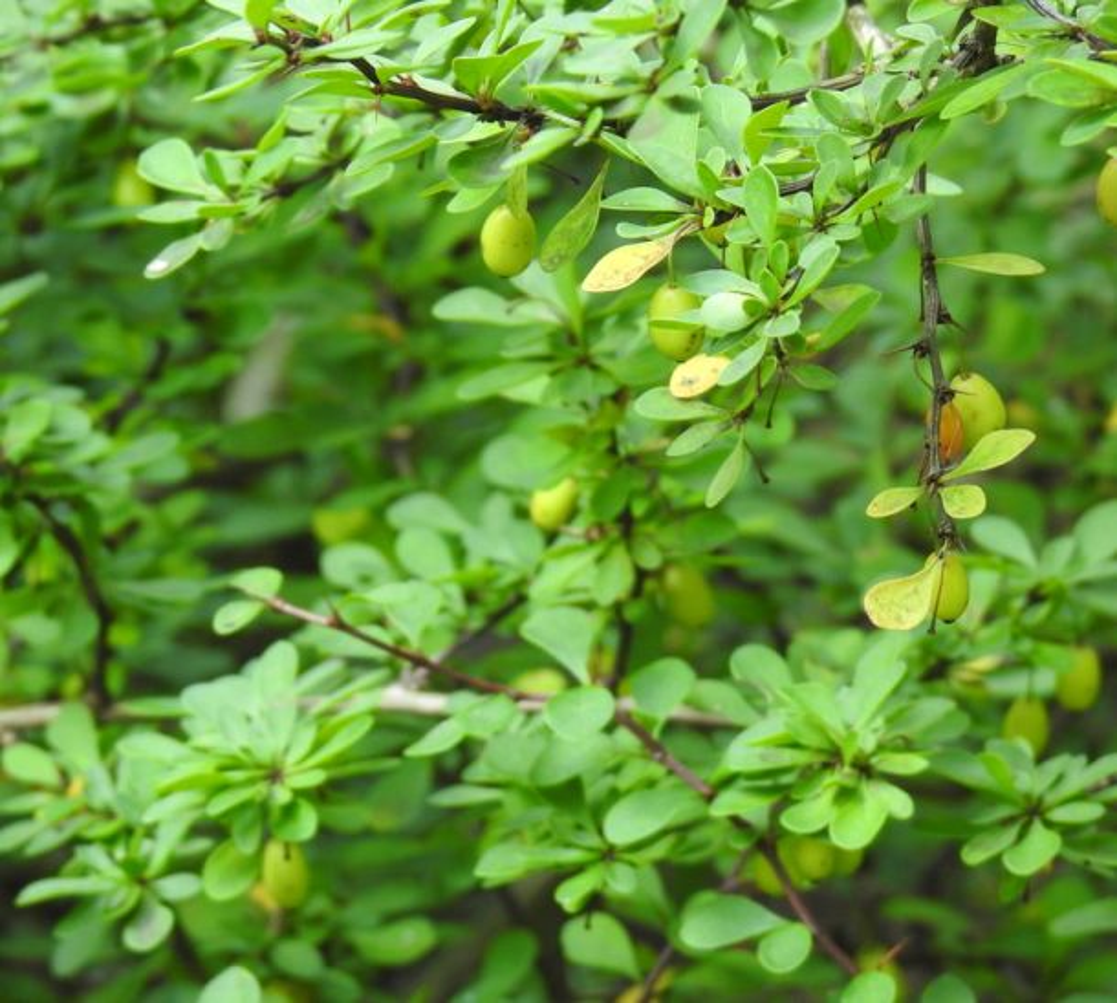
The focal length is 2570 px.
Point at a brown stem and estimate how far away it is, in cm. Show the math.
Location: (934, 359)
Edges: (923, 165), (945, 542)
Size in the image = sqrt((945 - 923)^2 + (542 - 165)^2) = 378 px
Actual size ≈ 4.6 cm
Distance from the camera = focal length * actual size / size in the image = 2570 * 4.6 / 378 = 31.3 cm
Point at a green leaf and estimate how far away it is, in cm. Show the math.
Location: (574, 227)
Edges: (546, 269), (607, 161)
Size in the image = sqrt((607 - 546)^2 + (269 - 161)^2) = 124 px
Actual size ≈ 1.6 cm
Distance from the camera = focal length * actual size / size in the image = 2570 * 1.6 / 124 = 33.2 cm
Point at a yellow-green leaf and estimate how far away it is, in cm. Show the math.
Location: (997, 264)
Edges: (938, 260), (1046, 269)
Size in the image = sqrt((1046 - 938)^2 + (269 - 260)^2) = 108 px
Actual size ≈ 1.4 cm
Distance from the camera = focal length * actual size / size in the image = 2570 * 1.4 / 108 = 33.3 cm
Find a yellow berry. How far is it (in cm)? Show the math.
Location: (286, 873)
Edges: (279, 841), (293, 908)
Size in the image = sqrt((293 - 279)^2 + (908 - 841)^2) = 68 px
Actual size ≈ 1.1 cm
Distance from the camera = focal length * actual size / size in the image = 2570 * 1.1 / 68 = 41.6 cm
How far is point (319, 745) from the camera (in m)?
0.38
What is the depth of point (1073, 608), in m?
0.42
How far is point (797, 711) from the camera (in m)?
0.36
